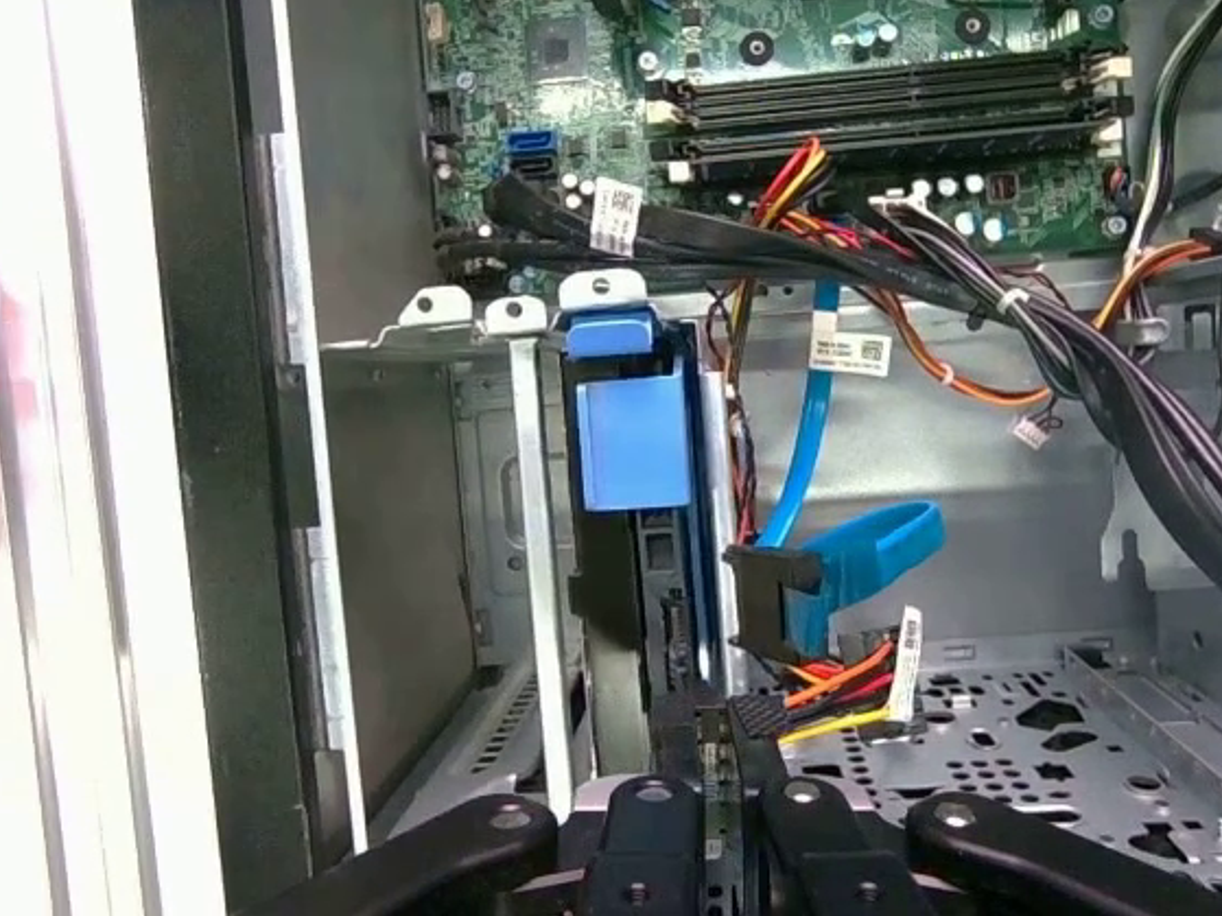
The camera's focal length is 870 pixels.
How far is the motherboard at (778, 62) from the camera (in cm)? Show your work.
Actual span ≈ 23.8 cm
Edges: (425, 62), (1124, 62)
Apparent span = 1124 - 425 = 699 px
Distance = focal length × actual span / apparent span = 870 × 23.8 / 699 = 29.6 cm
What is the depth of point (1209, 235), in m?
0.257
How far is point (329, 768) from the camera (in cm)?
17.0
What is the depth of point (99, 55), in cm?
34.2
